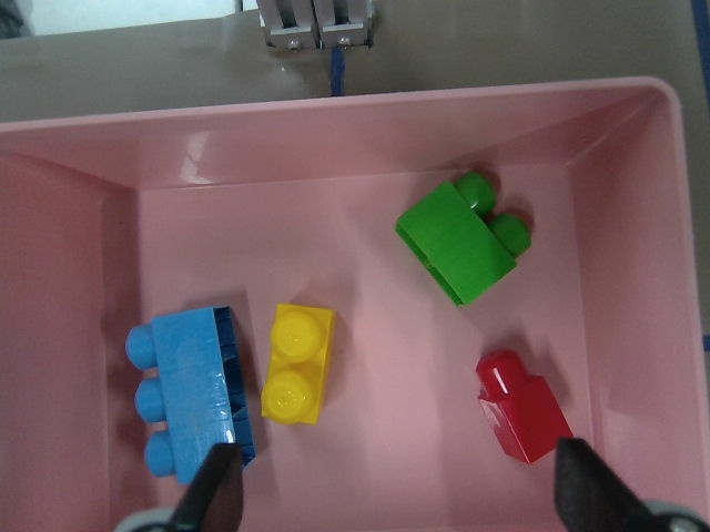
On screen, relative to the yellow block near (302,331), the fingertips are lower.
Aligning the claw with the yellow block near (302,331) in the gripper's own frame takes 1.6 inches to the left and 0.4 inches up.
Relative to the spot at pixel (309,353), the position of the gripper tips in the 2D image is lower.
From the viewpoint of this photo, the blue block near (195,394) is 11.4 inches away.
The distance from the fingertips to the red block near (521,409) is 5.8 inches.
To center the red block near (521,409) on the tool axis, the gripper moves 3.1 inches to the right and 1.4 inches down.
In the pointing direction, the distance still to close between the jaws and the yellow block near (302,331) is 4.5 inches.
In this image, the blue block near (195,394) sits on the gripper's left.
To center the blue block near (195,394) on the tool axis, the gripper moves 4.1 inches to the left and 1.1 inches down.
